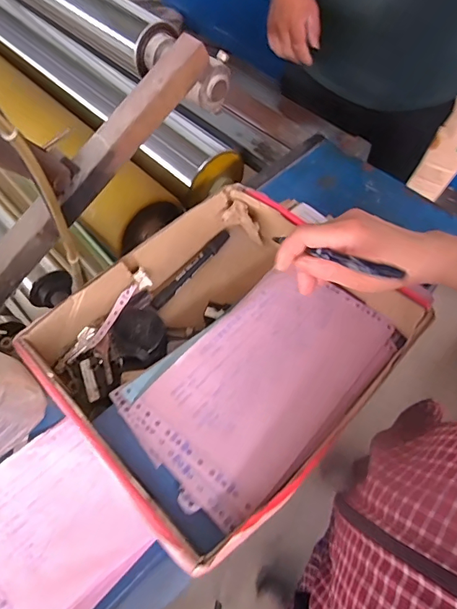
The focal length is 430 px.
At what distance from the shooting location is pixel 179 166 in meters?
0.753

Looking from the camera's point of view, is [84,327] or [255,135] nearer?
[84,327]

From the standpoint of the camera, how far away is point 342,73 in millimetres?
852

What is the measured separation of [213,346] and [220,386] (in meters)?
0.041

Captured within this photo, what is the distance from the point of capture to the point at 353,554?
0.280 meters

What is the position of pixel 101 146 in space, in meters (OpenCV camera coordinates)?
(-0.125, -0.155, 0.420)

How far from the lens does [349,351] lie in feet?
1.400

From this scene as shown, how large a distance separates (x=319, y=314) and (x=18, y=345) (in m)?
0.290

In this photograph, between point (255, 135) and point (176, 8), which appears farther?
point (176, 8)

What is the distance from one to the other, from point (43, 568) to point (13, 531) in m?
0.041

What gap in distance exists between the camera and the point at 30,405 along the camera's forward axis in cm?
38.9

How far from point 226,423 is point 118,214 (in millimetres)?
422

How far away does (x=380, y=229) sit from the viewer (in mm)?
329

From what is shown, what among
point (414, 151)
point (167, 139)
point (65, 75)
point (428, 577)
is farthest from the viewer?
point (414, 151)

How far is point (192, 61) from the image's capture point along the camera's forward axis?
1.365 ft

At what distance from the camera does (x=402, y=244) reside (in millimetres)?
329

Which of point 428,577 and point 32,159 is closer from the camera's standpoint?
point 428,577

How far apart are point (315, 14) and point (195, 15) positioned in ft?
5.399

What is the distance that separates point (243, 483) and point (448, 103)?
92.9 cm

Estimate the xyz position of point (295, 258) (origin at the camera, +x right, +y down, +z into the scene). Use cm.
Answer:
(5.5, -3.8, 35.0)

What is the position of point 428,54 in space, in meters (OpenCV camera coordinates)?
(0.390, -0.489, 0.833)

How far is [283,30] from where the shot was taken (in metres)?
0.797

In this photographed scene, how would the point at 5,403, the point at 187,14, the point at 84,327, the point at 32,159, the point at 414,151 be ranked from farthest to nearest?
the point at 187,14 > the point at 414,151 > the point at 84,327 > the point at 5,403 > the point at 32,159
